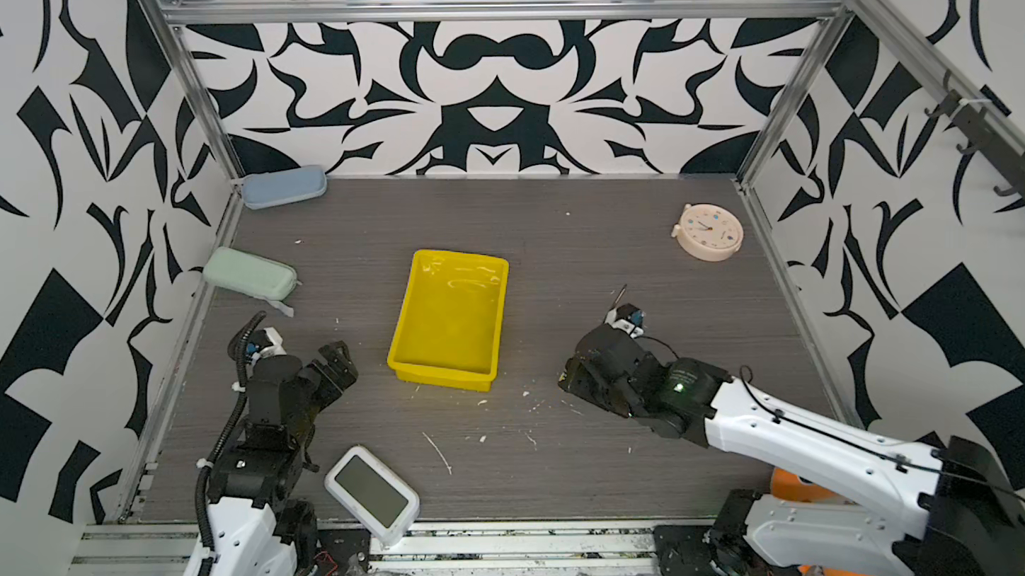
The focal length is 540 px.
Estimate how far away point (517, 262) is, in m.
1.088
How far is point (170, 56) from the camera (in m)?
1.010
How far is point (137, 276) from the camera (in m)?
0.924
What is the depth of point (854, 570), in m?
0.536
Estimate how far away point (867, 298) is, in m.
0.901
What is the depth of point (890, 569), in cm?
48.9
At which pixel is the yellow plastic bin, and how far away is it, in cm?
(449, 329), 97.3 cm
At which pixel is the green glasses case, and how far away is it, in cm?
(233, 269), 104.1 cm
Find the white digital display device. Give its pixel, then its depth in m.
(388, 509), 0.757 m
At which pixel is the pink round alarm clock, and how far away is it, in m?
(706, 233), 1.100 m
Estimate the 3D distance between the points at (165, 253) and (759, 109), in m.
1.232
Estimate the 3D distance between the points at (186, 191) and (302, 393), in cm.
62.4
